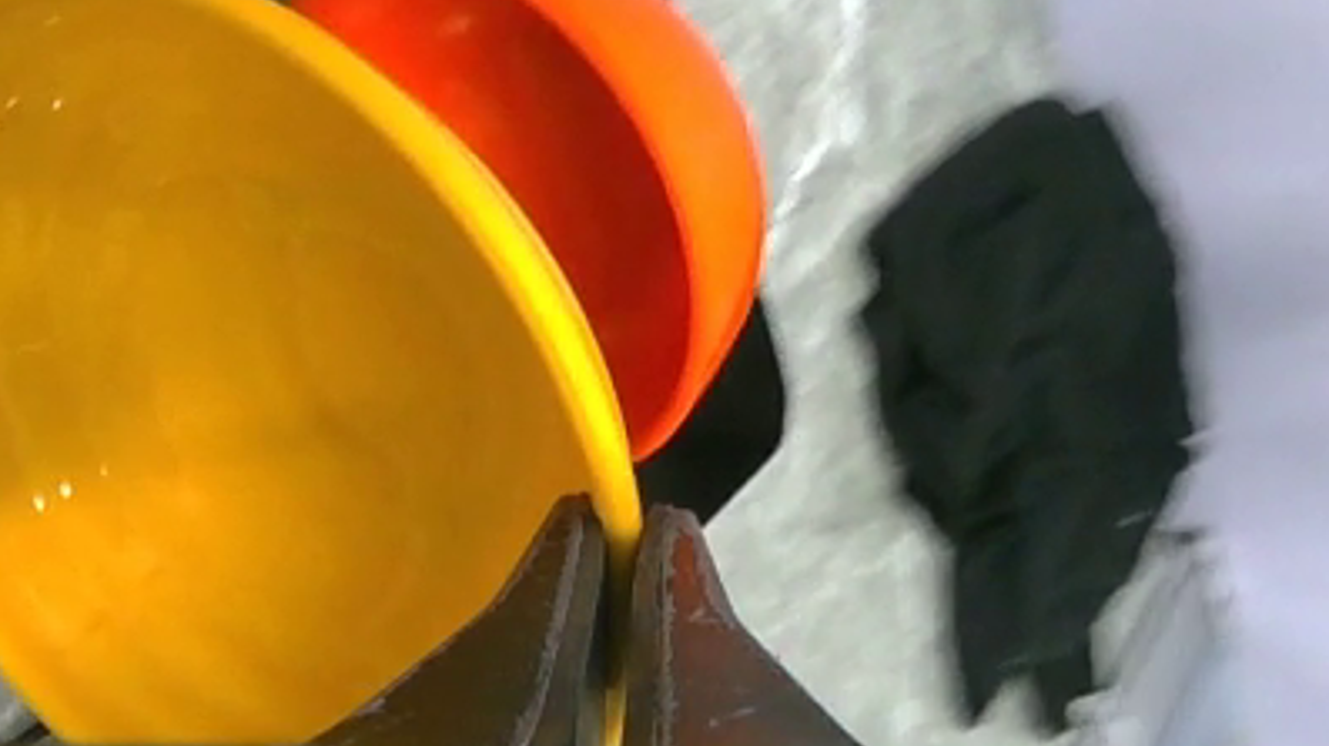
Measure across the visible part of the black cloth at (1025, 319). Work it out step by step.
Real size ≈ 24.5 cm
Edges: (989, 127), (1094, 676)
Size in pixels = √((1094 − 989)² + (676 − 127)²) = 559 px
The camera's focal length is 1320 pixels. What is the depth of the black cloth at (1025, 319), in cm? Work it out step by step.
Distance = focal length × real size ÷ size in pixels = 1320 × 24.5 ÷ 559 = 57.9 cm
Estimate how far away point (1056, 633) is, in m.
0.551
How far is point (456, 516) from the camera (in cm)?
18.7
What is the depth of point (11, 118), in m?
0.169
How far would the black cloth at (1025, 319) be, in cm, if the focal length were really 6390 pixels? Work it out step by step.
Distance = focal length × real size ÷ size in pixels = 6390 × 24.5 ÷ 559 = 280.1 cm
